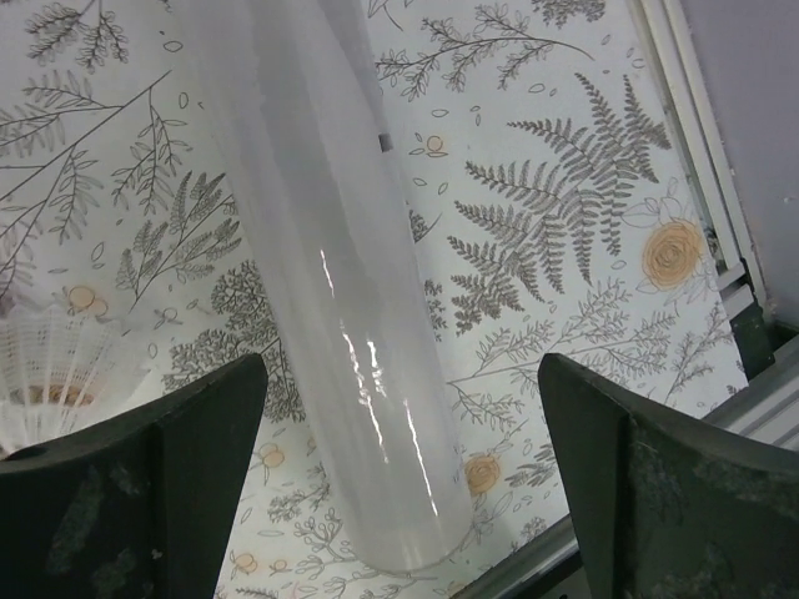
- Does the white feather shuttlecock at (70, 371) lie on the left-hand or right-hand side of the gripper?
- left
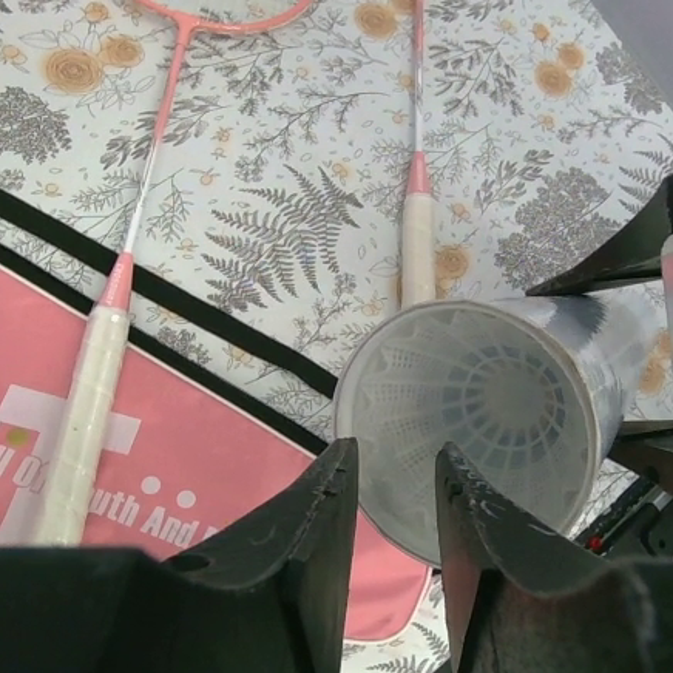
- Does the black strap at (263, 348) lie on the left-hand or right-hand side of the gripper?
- left
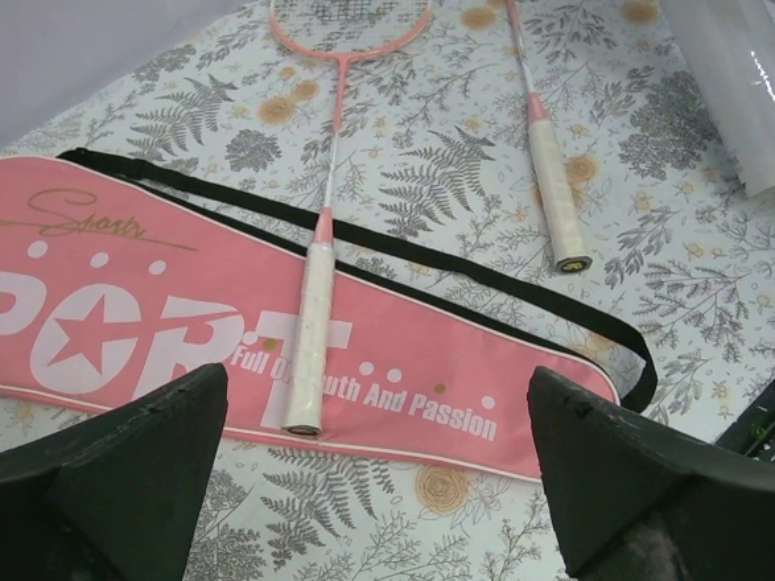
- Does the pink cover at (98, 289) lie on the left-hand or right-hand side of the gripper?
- left
